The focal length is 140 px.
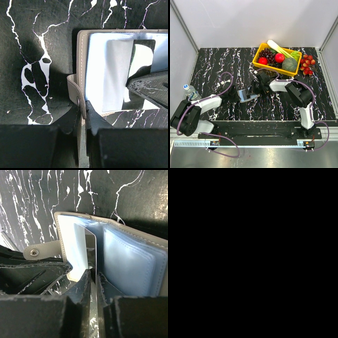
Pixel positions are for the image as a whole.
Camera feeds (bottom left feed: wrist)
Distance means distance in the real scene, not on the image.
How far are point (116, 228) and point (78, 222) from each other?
0.141 ft

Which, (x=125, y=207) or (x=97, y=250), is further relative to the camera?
(x=97, y=250)

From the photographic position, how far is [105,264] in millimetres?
124

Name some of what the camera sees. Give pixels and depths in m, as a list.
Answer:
- pale card (91,248): 0.132 m

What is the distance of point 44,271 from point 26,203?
14.7 centimetres

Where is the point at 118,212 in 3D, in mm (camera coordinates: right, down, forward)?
(28, -34, 110)

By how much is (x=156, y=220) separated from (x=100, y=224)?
4.5 cm

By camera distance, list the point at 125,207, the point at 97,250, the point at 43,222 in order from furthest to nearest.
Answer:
the point at 43,222, the point at 97,250, the point at 125,207

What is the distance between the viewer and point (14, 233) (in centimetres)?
41.4

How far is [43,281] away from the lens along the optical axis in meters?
0.18

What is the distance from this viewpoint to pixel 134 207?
9.7cm

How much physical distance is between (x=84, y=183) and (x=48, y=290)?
287 mm

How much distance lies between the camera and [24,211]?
0.28 m

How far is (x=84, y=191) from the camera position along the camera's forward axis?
131 mm

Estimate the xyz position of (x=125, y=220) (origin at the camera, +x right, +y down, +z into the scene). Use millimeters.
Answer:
(33, -26, 107)

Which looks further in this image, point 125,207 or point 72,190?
point 72,190

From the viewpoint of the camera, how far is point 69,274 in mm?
208

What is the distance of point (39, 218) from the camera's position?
23.6 centimetres
